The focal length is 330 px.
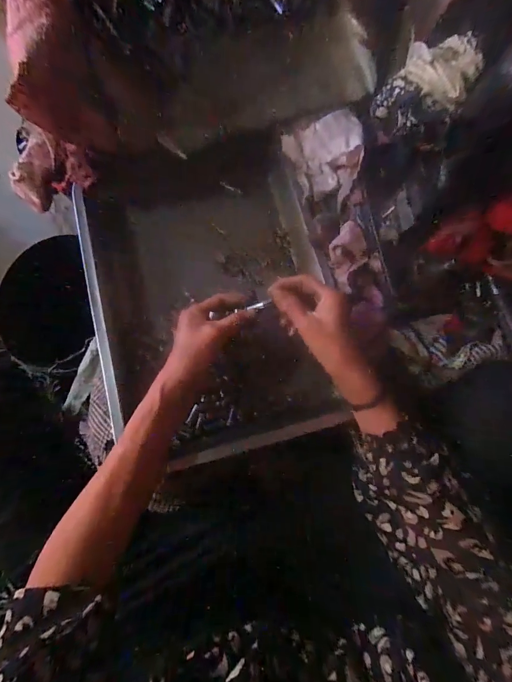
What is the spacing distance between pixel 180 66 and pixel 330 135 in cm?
21.9

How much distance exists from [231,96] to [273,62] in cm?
7.0

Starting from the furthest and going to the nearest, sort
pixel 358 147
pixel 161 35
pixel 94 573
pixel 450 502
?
pixel 161 35 → pixel 358 147 → pixel 450 502 → pixel 94 573

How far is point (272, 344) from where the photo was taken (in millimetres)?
413

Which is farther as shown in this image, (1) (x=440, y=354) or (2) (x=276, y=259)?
(2) (x=276, y=259)

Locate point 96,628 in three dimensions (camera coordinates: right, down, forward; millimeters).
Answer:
(-119, 216, 250)

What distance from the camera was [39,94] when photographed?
1.047ft

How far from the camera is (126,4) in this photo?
388 millimetres

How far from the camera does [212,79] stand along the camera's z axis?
1.422ft

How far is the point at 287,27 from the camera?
42.6 cm

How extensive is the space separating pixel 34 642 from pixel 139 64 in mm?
582

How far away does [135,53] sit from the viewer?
15.85 inches

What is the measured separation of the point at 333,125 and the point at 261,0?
20.1 centimetres

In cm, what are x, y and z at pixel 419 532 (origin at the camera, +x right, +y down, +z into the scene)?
(15.7, 18.4, 31.6)

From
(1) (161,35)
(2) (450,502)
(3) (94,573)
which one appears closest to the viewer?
(3) (94,573)

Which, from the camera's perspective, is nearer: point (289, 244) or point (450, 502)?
point (450, 502)

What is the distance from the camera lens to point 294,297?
335mm

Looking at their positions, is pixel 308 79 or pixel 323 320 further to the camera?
pixel 308 79

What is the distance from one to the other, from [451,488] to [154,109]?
552 mm

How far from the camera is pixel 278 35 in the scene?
429mm

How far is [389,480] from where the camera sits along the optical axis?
1.054 feet

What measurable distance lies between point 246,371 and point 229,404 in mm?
45

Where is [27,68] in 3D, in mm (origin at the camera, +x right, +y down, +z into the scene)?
(-210, -251, 301)
